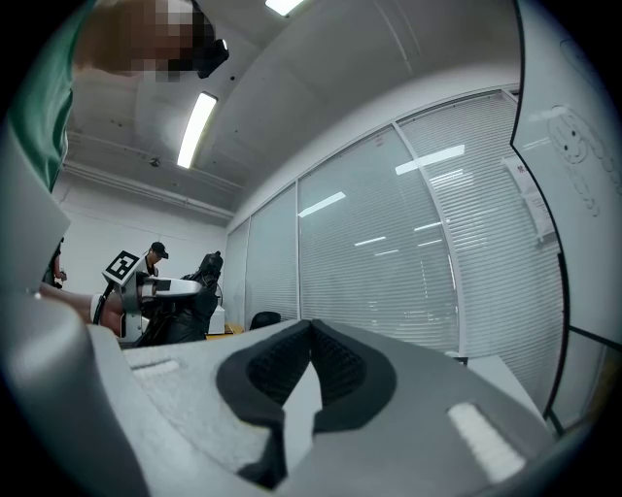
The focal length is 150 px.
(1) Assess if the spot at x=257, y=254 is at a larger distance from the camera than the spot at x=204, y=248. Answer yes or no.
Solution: No
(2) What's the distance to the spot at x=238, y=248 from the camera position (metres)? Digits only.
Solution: 2.37
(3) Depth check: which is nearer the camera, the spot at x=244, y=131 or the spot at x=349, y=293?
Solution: spot at x=349, y=293
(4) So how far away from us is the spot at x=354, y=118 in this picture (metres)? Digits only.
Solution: 1.19
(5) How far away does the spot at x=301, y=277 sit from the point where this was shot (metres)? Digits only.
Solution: 1.25
